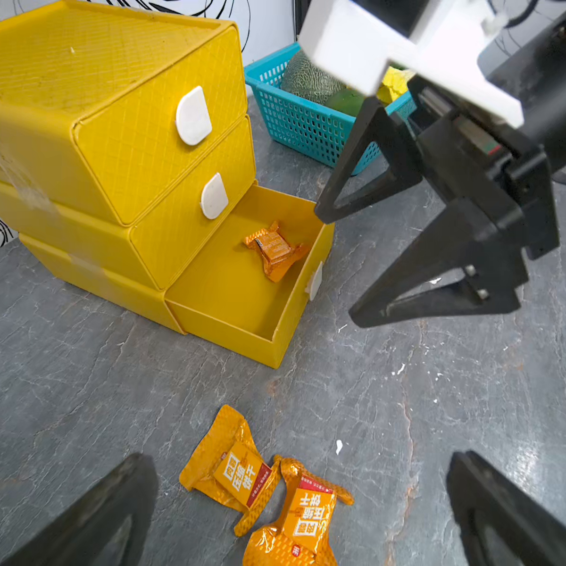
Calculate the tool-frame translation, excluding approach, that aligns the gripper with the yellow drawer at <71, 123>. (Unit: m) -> left by 0.130 m, up by 0.084 m
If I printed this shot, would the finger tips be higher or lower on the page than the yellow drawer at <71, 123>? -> lower
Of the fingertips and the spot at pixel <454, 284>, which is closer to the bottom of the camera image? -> the fingertips
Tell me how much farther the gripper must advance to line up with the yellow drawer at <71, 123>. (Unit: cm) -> approx. 13.7 cm
